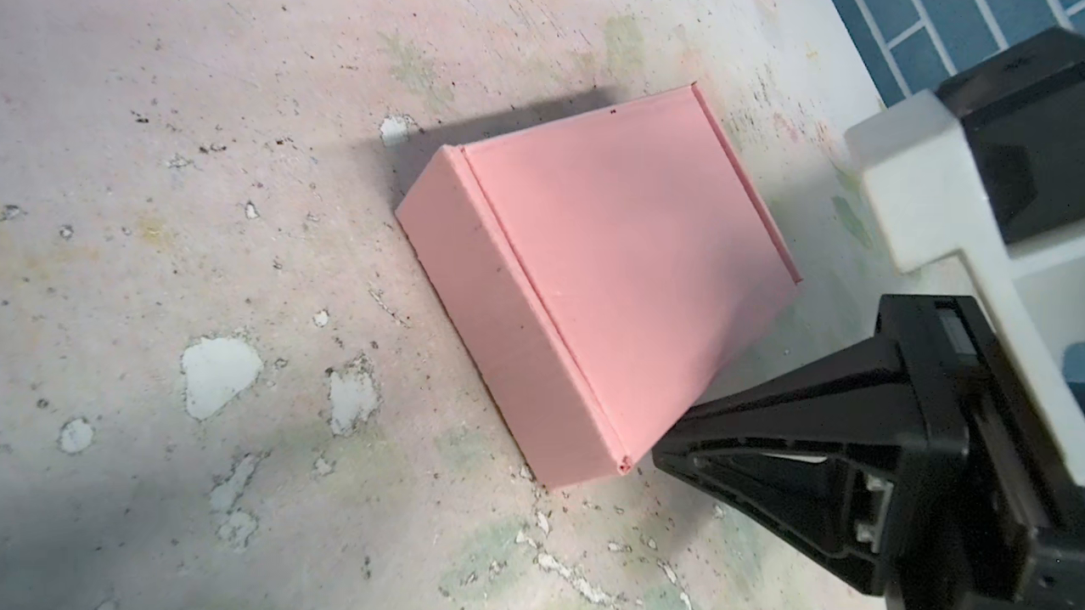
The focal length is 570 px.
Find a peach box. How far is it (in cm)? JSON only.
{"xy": [593, 234], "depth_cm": 19.4}
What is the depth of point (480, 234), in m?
0.175
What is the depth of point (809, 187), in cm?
40.5
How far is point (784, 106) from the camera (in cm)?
42.4
